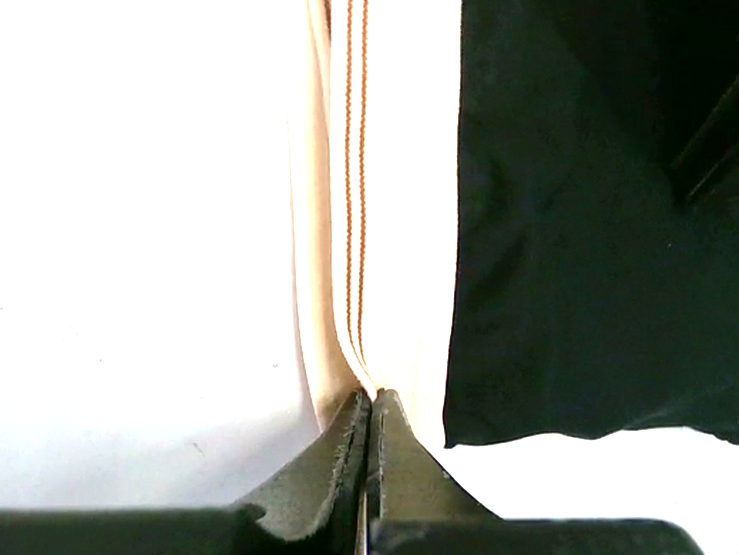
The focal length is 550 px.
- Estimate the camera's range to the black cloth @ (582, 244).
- Around 18.2 centimetres
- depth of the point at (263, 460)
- Around 13.9 centimetres
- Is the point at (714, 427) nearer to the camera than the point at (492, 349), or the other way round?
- The point at (492, 349)
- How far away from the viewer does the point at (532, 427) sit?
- Around 17.7 centimetres
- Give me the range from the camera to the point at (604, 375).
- Around 19.2 centimetres
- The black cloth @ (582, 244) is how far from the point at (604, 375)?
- Around 4.9 centimetres
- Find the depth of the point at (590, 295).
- Around 18.6 centimetres
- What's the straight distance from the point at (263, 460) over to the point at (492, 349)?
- Around 7.3 centimetres
